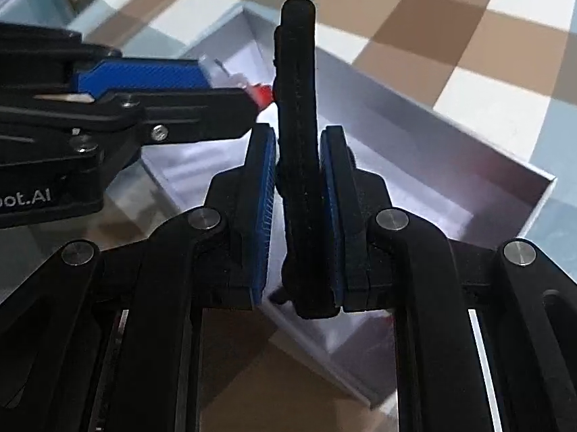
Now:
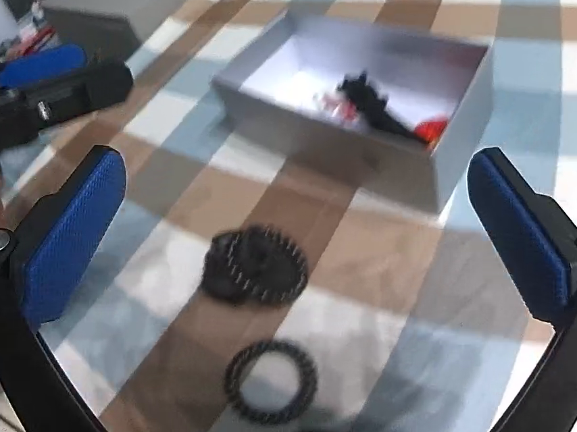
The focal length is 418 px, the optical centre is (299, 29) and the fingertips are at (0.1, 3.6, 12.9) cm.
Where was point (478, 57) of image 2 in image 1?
[535, 187]
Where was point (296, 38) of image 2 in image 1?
[257, 46]
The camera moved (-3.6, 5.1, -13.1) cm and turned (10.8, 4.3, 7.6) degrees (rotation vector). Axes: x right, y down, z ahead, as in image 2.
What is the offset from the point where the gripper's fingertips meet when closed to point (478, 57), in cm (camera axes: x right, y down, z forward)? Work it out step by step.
Match in image 1: (535, 187)
Lens distortion: large, but it has little effect on this depth
With the camera's turn undone = (535, 187) rotated by (-10.8, -4.3, -7.6) degrees = (538, 242)
Disparity in y = 242 - 57 = 185 px
Pixels from centre = 242 - 29 = 213 px
Depth = (focal length * move down - pixels from centre * move ahead) / disparity = (418 * 5.1 - 213 * (-13.1)) / 185 = (2131.8 - (-2790.3)) / 185 = 4922.1 / 185 = 26.6 cm
Right of the camera ≈ 12.2 cm
Down from the camera ≈ 1.9 cm
Offset = (right, down, depth) - fingertips = (12.2, 1.9, 26.6) - (0.1, 3.6, 12.9) = (12.1, -1.7, 13.7) cm
Would closing now pinch that exact spot? no
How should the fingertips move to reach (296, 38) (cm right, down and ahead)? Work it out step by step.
Match in image 1: (257, 46)
Lens distortion: small
With the camera's turn undone = (257, 46) rotated by (-10.8, -4.3, -7.6) degrees = (232, 135)
Disparity in y = 135 - 38 = 97 px
Pixels from centre = 135 - 29 = 106 px
Depth = (focal length * move down - pixels from centre * move ahead) / disparity = (418 * 5.1 - 106 * (-13.1)) / 97 = (2131.8 - (-1388.6)) / 97 = 3520.4 / 97 = 36.3 cm
Right of the camera = (x - centre x) * depth / focal length = (296 - 299) * 36.3 / 418 = -0.3 cm
Down from the camera = (y - centre y) * depth / focal length = (38 - 29) * 36.3 / 418 = 0.8 cm
Offset = (right, down, depth) - fingertips = (-0.3, 0.8, 36.3) - (0.1, 3.6, 12.9) = (-0.4, -2.8, 23.4) cm
Would closing now pinch that exact spot? no
